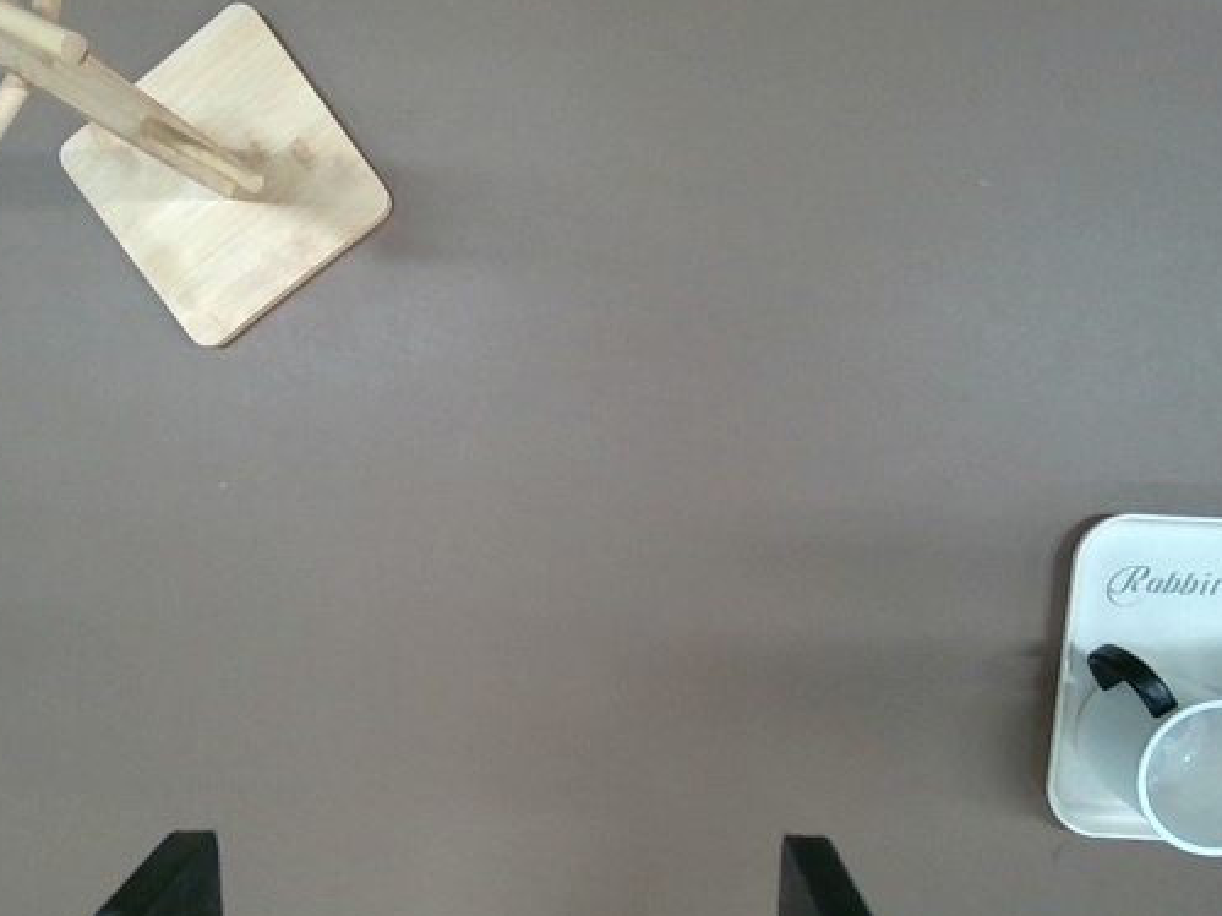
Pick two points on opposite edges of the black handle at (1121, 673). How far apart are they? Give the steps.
Real size ≈ 5.9 cm
Edge pixels: (1088, 656), (1177, 702)
Size in pixels = sqrt((1177 - 1088)^2 + (702 - 656)^2) = 100 px
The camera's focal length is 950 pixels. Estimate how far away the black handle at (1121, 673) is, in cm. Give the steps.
Depth = focal length * real size / size in pixels = 950 * 5.9 / 100 = 56.0 cm
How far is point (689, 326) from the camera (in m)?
0.618
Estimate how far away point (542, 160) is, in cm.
60.9
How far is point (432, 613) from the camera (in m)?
0.647
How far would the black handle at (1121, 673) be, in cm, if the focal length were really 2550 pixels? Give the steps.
Depth = focal length * real size / size in pixels = 2550 * 5.9 / 100 = 150.4 cm
